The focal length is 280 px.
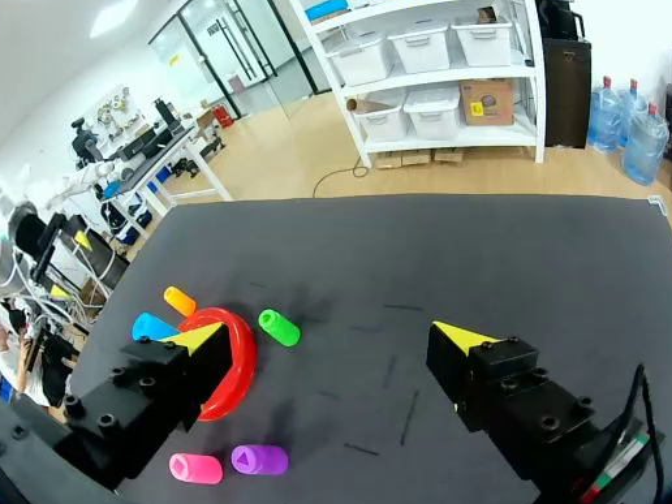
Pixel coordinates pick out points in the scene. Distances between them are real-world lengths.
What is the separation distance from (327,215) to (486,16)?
137.5cm

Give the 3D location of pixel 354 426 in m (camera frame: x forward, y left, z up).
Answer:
(0.233, -0.018, -0.174)

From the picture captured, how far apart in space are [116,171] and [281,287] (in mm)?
1811

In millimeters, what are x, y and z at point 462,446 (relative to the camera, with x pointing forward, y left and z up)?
(182, -112, -177)

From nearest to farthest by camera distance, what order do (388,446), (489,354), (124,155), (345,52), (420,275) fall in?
(489,354), (388,446), (420,275), (345,52), (124,155)

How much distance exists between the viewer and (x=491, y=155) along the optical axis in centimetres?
136.5

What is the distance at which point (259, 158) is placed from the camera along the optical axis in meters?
2.56

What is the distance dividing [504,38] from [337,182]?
1.34m

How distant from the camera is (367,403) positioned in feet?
0.80

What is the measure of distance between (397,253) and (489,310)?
137 millimetres

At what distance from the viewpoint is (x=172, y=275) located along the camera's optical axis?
0.52 metres

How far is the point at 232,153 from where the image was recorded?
3.03m

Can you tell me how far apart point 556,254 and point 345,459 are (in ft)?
1.04

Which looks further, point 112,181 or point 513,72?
point 112,181

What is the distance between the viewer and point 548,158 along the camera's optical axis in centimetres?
117.7

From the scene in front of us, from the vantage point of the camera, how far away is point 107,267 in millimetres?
1521

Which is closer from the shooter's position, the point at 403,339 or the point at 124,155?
the point at 403,339

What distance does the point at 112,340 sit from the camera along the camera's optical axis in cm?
47.4

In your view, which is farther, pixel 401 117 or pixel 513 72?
pixel 401 117

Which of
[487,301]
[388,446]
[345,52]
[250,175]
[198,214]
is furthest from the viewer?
[250,175]

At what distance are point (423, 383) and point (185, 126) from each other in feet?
7.28

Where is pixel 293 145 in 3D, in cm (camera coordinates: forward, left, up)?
(243.0, 40.0, 99.8)

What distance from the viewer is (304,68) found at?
3.11 metres
